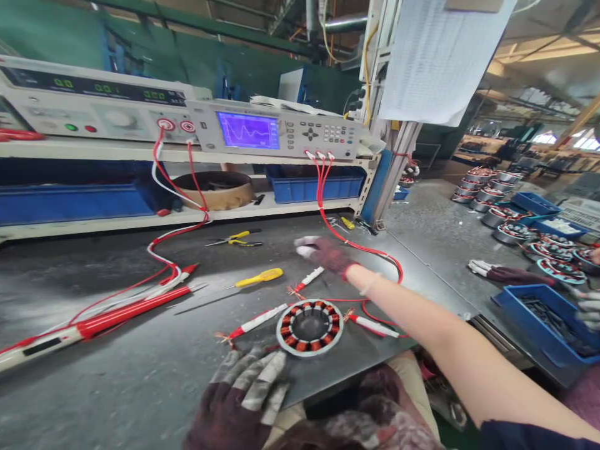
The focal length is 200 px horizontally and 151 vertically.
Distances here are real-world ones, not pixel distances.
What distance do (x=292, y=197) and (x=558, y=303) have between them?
86.1 centimetres

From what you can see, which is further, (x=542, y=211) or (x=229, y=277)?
(x=542, y=211)

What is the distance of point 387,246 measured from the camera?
0.62 metres

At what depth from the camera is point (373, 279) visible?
13.13 inches

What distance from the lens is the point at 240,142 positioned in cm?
54.1

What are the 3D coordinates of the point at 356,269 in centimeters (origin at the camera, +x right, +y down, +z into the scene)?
(10.7, 11.2, 36.0)

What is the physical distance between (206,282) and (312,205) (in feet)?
1.29

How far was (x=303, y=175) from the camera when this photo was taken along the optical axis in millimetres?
802

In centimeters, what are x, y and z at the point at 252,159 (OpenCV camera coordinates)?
(-11.8, -23.1, 57.3)

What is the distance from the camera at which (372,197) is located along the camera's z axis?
0.70 m

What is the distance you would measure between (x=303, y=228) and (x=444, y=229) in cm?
59.9

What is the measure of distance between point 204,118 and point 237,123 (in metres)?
0.06

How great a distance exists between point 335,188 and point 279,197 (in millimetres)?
210

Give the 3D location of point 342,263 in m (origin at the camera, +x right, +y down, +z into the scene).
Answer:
(0.083, 0.099, 0.374)

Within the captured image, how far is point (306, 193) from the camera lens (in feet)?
2.38

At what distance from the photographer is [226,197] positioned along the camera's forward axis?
2.235ft

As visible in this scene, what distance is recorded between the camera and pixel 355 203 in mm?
758

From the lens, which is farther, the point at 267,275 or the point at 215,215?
the point at 215,215

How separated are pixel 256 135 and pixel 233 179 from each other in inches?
11.69

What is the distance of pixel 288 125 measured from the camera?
1.645 ft
